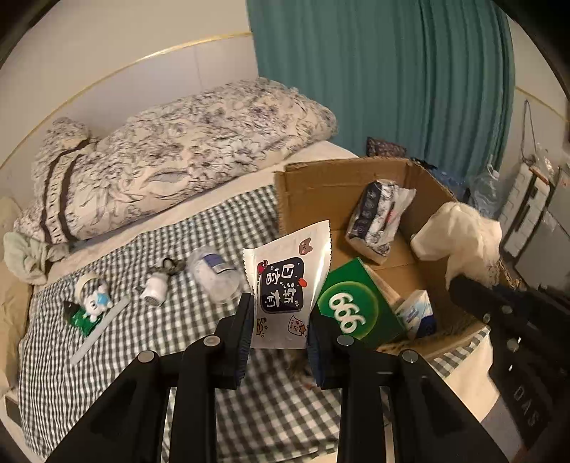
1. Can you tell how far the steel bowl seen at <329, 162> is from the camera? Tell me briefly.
I don't see the steel bowl anywhere in the frame.
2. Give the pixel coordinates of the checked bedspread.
<143, 338>
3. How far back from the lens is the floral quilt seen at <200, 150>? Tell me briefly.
Roughly 54.0 centimetres.
